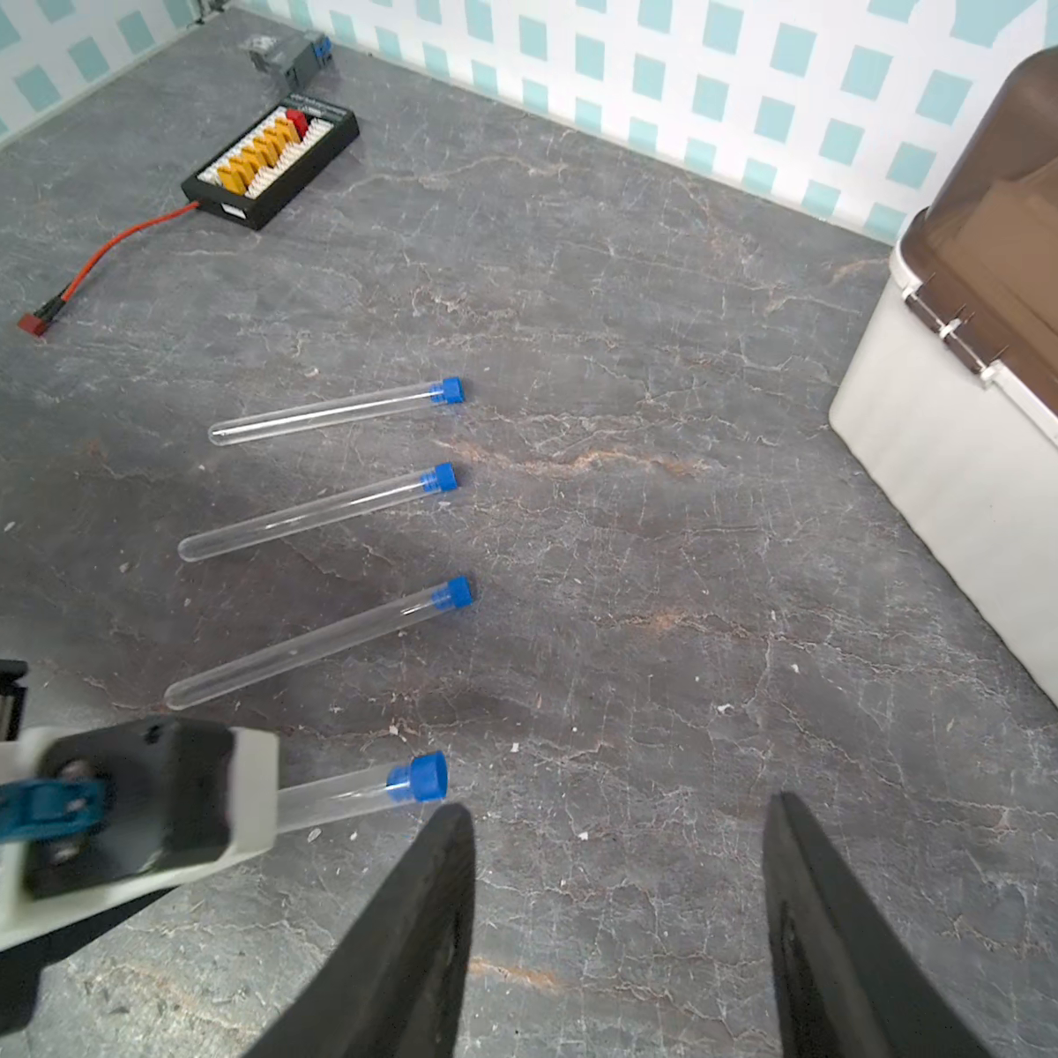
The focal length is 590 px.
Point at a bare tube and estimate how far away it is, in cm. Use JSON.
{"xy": [411, 487], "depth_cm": 37.1}
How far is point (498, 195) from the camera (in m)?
0.521
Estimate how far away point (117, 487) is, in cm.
37.2
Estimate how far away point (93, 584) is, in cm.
34.2
